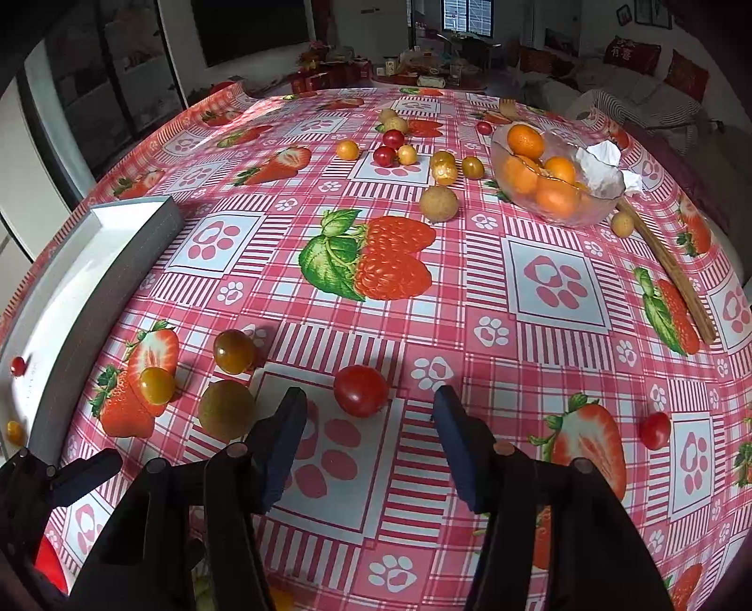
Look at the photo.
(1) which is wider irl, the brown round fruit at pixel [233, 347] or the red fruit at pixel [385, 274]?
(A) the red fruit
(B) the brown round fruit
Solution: A
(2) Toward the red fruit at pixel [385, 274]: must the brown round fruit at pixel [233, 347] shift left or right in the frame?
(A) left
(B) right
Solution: B
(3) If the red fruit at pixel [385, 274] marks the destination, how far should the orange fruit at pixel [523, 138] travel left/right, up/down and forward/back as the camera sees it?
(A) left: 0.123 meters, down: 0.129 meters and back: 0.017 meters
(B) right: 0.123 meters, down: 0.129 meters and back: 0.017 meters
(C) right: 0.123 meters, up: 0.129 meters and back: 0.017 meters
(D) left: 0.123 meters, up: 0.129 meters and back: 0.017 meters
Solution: A
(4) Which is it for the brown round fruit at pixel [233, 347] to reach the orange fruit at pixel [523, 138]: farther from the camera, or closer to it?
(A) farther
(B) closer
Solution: A
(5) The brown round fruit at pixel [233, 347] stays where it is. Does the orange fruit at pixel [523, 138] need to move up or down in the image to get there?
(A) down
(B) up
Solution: A
